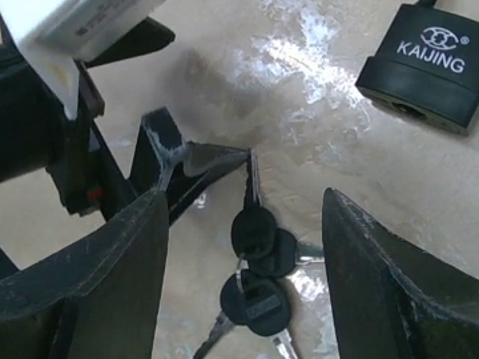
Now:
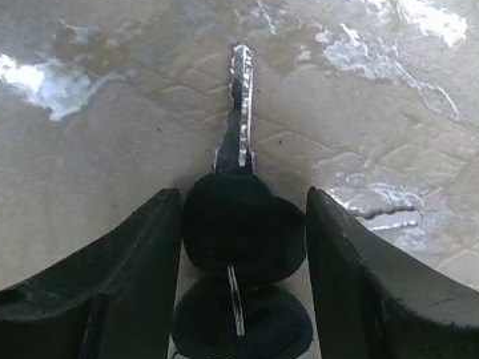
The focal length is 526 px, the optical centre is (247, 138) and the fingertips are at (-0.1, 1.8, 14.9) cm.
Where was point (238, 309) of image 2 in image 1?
[243, 285]
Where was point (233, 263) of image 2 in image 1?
[246, 257]
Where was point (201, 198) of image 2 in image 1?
[236, 220]
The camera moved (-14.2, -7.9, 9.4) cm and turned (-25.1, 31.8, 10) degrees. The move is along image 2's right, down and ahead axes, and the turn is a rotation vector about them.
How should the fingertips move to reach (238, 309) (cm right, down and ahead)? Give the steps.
Match in image 1: (243, 285)
Lens distortion: small
Without the rotation = (243, 285) rotated by (25.1, -31.8, -10) degrees = (-74, 77)
Shift in x = -74 − 238 = -312 px
Pixels from centre = -74 − 247 = -321 px
Depth = (focal length × move right − pixels from centre × move ahead) ÷ shift = (526 × (-14.2) − (-321) × 9.4) ÷ (-312) = (-7469.2 − (-3017.4)) ÷ (-312) = -4451.8 ÷ (-312) = 14.3 cm
Right of the camera = (x − centre x) × depth ÷ focal length = (238 − 247) × 14.3 ÷ 526 = -0.2 cm
Down from the camera = (y − centre y) × depth ÷ focal length = (309 − 138) × 14.3 ÷ 526 = 4.6 cm
From the fingertips = (right, down, depth) − fingertips = (-0.2, 4.6, 14.3) − (-0.1, 1.8, 14.9) = (-0.1, 2.8, -0.6) cm
Between the fingers? maybe
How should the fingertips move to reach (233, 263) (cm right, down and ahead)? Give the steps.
Match in image 1: (246, 257)
Lens distortion: small
Without the rotation = (246, 257) rotated by (25.1, -31.8, -10) degrees = (-80, 46)
Shift in x = -80 − 233 = -313 px
Pixels from centre = -80 − 247 = -327 px
Depth = (focal length × move right − pixels from centre × move ahead) ÷ shift = (526 × (-14.2) − (-327) × 9.4) ÷ (-313) = (-7469.2 − (-3073.8)) ÷ (-313) = -4395.4 ÷ (-313) = 14.0 cm
Right of the camera = (x − centre x) × depth ÷ focal length = (233 − 247) × 14.0 ÷ 526 = -0.4 cm
Down from the camera = (y − centre y) × depth ÷ focal length = (263 − 138) × 14.0 ÷ 526 = 3.3 cm
From the fingertips = (right, down, depth) − fingertips = (-0.4, 3.3, 14.0) − (-0.1, 1.8, 14.9) = (-0.3, 1.5, -0.9) cm
Between the fingers? yes
